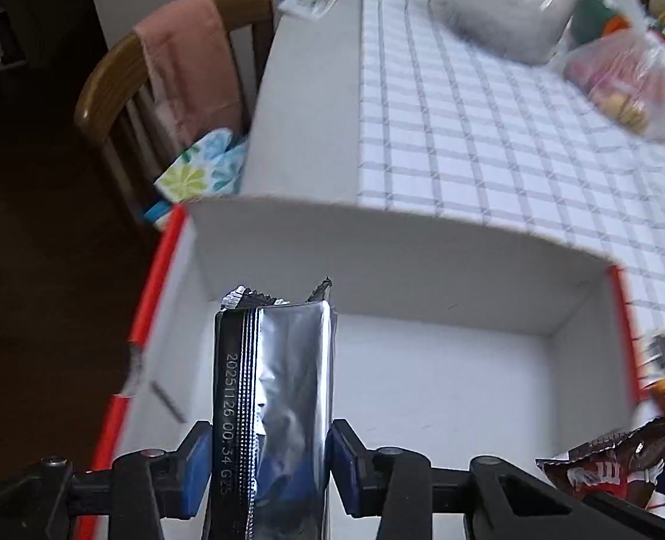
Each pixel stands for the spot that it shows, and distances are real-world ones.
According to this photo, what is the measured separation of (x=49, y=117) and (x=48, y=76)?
486mm

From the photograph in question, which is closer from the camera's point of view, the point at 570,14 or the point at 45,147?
the point at 570,14

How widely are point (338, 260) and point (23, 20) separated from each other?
2.636 metres

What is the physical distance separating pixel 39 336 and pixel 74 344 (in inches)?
5.10

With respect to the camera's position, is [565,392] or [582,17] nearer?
[565,392]

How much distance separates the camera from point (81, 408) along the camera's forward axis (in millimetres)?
955

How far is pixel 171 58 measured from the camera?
0.605 meters

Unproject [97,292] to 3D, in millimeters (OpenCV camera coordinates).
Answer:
(-666, 52, 1152)

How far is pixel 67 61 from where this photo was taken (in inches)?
78.32

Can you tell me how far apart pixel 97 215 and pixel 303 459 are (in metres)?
1.429

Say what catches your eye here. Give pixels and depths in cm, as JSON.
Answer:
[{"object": "worktop", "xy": [484, 124], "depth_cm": 49.0}, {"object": "wooden chair", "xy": [133, 87], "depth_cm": 56.3}, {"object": "pink towel", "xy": [186, 58], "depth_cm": 62.2}, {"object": "cardboard box", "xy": [395, 238], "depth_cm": 26.5}, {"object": "silver foil packet", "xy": [275, 422], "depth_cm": 13.4}]

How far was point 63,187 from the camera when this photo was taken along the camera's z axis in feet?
4.582

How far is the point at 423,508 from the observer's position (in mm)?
74

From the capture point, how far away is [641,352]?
33.4 cm

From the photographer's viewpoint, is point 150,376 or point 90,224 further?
point 90,224

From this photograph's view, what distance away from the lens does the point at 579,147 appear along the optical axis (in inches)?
19.33

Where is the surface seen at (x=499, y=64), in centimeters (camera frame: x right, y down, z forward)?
(25.7, -31.1, 58.9)

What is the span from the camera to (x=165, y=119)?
659mm
